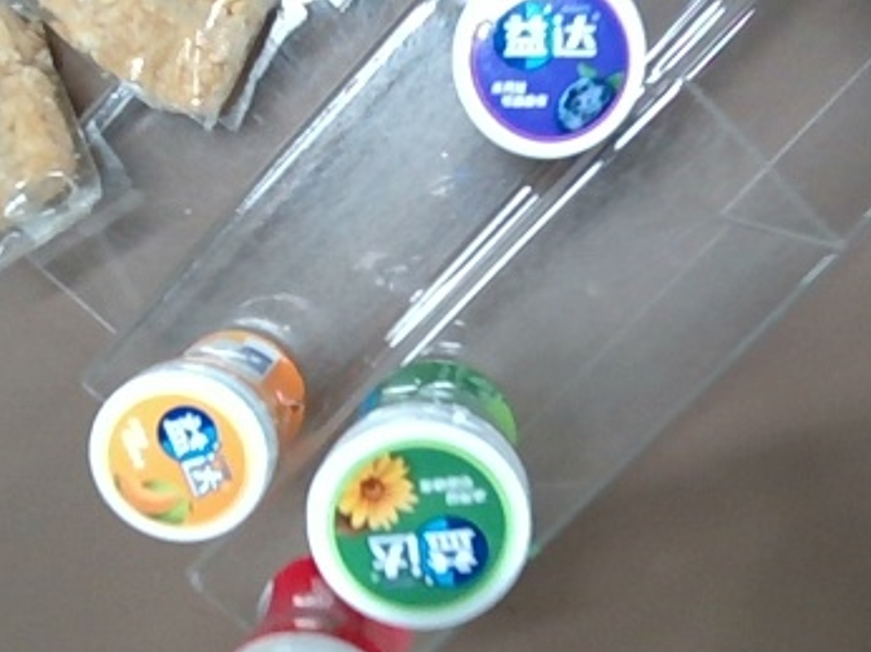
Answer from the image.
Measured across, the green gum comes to 5.5 cm.
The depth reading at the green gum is 23.7 cm.
